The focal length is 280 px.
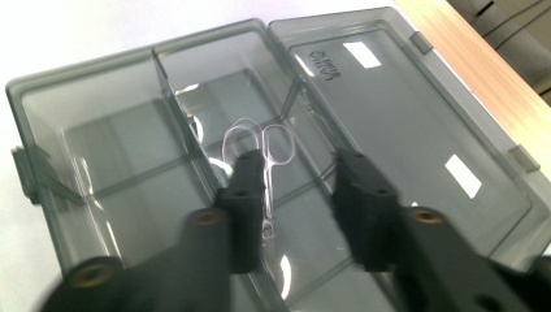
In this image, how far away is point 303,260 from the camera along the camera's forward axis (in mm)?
154

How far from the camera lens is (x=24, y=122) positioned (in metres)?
0.120

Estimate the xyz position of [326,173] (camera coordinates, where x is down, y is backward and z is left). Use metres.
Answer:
(0.011, -0.175, -0.032)

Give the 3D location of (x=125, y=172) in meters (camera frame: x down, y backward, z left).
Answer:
(0.009, -0.157, 0.083)

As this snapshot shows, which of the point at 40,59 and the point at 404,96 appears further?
the point at 404,96

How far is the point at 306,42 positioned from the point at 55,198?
18.1 cm

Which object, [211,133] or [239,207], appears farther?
[211,133]

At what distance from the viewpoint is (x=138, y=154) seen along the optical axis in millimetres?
162

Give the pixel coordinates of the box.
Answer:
(176, 83)

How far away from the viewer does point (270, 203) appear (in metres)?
0.164

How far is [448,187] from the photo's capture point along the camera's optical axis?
0.623 ft

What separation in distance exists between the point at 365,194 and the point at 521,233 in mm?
179

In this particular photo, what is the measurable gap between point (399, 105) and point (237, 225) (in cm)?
17.8

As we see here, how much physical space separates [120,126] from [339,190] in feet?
0.448

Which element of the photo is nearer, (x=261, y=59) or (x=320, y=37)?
(x=261, y=59)

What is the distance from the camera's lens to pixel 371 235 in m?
0.076

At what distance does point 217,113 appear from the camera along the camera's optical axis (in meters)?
0.182

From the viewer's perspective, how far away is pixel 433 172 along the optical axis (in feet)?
0.633
